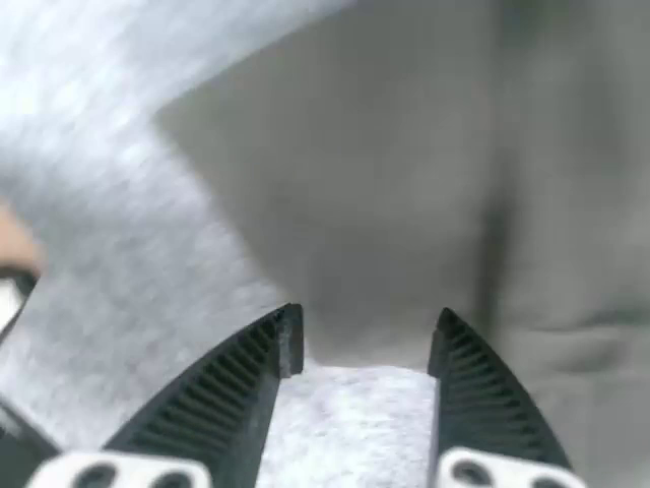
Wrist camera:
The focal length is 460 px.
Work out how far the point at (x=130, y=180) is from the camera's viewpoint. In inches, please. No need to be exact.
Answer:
The point at (x=130, y=180) sits about 5 inches away.
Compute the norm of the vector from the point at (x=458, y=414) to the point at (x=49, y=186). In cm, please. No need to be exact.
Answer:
Just about 13 centimeters.
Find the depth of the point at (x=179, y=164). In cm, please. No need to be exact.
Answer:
Around 14 centimeters.
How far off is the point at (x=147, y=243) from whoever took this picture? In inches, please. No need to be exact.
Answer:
It's 6 inches away.
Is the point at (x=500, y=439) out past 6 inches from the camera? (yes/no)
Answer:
no
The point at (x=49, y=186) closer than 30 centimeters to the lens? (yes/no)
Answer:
yes
